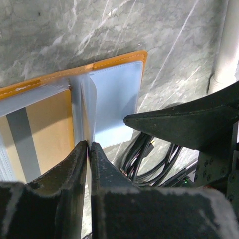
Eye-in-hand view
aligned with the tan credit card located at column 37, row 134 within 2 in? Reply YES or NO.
YES.

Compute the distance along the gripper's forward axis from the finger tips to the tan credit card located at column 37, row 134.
Estimated 0.008 m.

